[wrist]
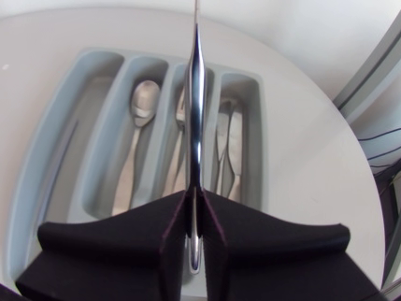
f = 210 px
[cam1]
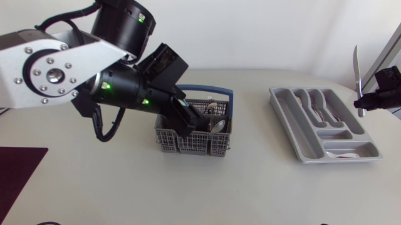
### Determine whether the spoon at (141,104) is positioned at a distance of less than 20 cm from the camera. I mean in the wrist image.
no

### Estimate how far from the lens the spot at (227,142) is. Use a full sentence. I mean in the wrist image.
The spot at (227,142) sits 30 cm from the camera.

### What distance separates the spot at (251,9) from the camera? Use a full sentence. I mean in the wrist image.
The z-distance from the camera to the spot at (251,9) is 45 cm.

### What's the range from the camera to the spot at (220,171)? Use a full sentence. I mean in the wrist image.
The spot at (220,171) has a depth from the camera of 27 cm.

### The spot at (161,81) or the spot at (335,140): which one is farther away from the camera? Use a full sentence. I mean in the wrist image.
Of the pair the spot at (161,81) and the spot at (335,140), the one farther out is the spot at (335,140).

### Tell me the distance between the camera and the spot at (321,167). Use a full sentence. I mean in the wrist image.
From the lens, the spot at (321,167) is about 31 cm away.

